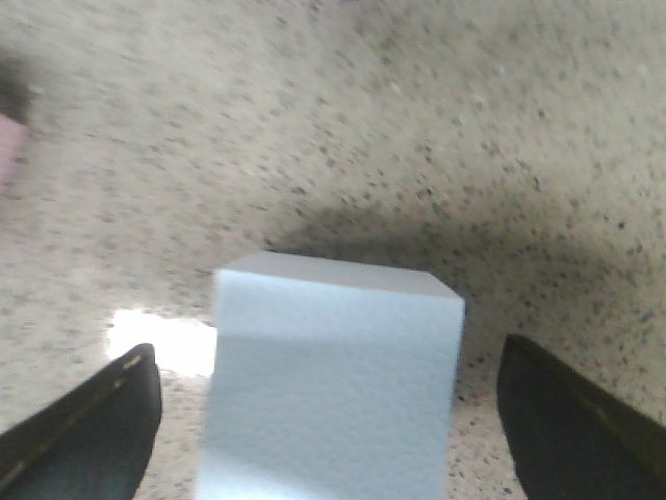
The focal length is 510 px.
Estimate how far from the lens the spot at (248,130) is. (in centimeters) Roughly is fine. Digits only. 18
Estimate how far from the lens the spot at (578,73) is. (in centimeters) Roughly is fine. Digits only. 18
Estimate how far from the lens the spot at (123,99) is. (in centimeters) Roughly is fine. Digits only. 18
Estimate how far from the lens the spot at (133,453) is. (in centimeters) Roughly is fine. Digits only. 10
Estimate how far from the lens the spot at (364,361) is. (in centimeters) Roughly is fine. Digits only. 12
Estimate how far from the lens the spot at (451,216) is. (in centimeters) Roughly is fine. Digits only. 18
